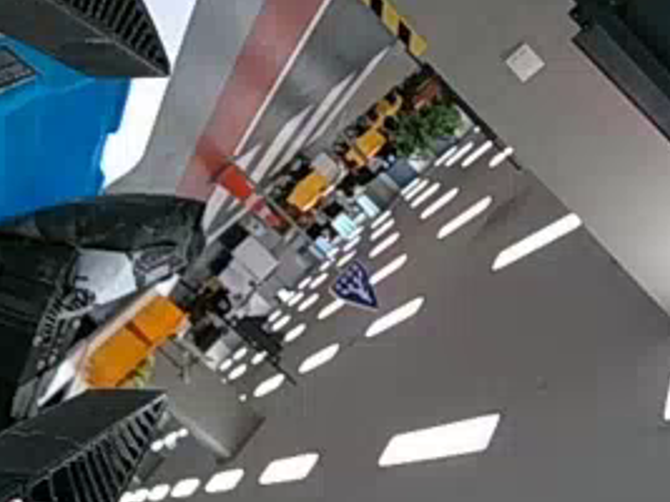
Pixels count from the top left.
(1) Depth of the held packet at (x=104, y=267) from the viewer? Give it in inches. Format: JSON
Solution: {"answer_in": 16}
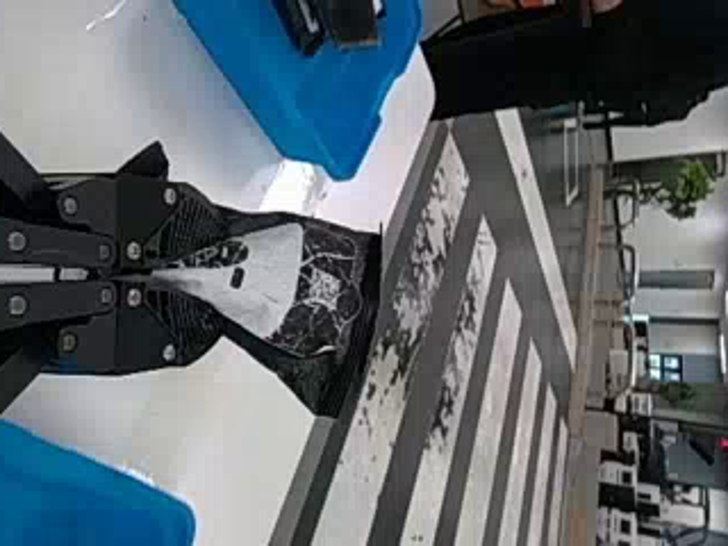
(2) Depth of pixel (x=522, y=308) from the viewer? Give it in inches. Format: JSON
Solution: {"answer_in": 168}
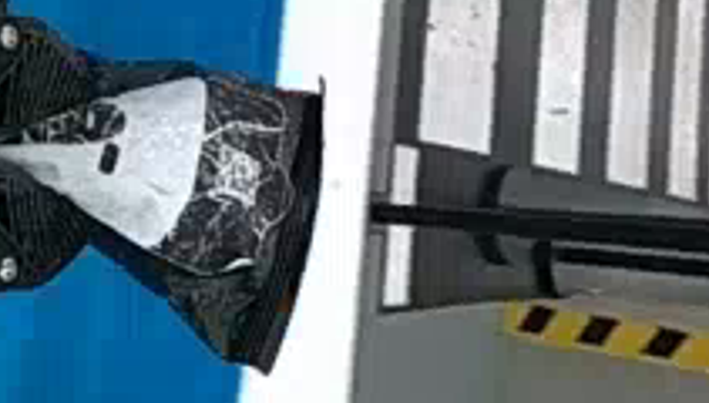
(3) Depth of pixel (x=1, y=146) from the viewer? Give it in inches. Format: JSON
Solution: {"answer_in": 6}
